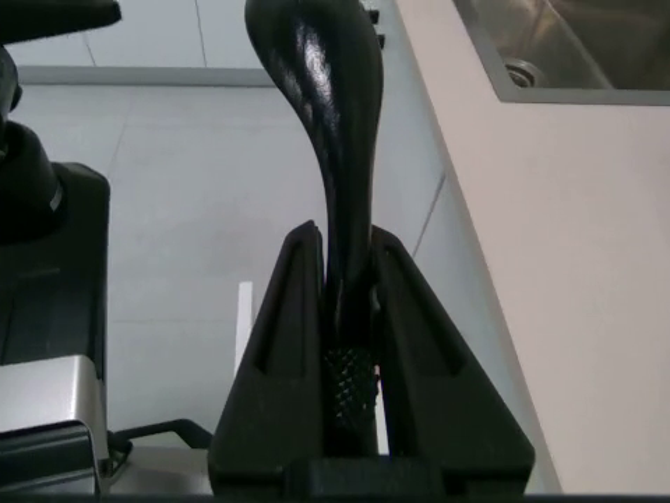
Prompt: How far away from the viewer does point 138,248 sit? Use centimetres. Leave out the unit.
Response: 134.5

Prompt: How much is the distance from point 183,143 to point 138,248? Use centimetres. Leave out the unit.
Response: 46.3

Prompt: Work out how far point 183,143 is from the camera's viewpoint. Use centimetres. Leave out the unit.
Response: 160.8

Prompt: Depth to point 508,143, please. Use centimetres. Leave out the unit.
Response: 40.3

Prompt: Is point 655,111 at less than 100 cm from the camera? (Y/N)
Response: Y.

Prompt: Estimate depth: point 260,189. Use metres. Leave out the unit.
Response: 1.440

